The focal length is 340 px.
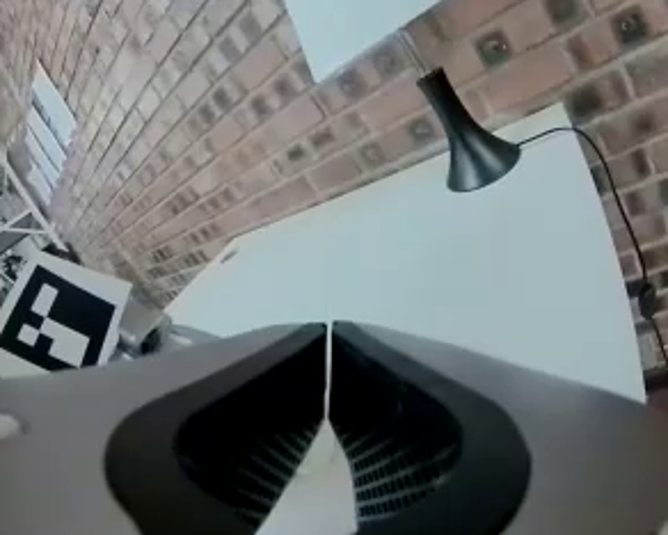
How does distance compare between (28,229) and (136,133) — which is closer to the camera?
(136,133)

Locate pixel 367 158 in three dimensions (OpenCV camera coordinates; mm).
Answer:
(59, -185, 574)

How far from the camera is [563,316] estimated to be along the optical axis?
19.8cm

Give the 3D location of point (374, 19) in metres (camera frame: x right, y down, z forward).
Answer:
(0.034, -0.194, 0.224)

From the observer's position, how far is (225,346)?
98 mm

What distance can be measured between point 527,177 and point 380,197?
246 millimetres

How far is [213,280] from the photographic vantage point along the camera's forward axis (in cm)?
73.2

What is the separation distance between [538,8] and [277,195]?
1.963ft

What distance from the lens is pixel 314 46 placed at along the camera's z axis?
0.28 m

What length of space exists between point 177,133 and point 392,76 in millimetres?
565

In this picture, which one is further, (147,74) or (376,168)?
(147,74)

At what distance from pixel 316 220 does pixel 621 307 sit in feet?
1.68

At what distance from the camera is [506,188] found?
1.089ft

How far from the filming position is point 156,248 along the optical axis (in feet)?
4.07

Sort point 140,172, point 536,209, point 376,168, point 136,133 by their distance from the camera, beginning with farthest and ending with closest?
point 140,172 → point 136,133 → point 376,168 → point 536,209

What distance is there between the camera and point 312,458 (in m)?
0.24

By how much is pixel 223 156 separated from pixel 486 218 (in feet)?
2.00

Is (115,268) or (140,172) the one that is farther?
(115,268)

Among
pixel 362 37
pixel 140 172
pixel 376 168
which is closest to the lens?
pixel 362 37

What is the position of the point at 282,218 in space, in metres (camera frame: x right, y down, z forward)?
(-0.118, -0.110, 0.785)

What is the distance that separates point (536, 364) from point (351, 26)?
0.927ft

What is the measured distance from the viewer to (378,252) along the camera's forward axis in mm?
408

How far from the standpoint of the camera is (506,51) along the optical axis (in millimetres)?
358
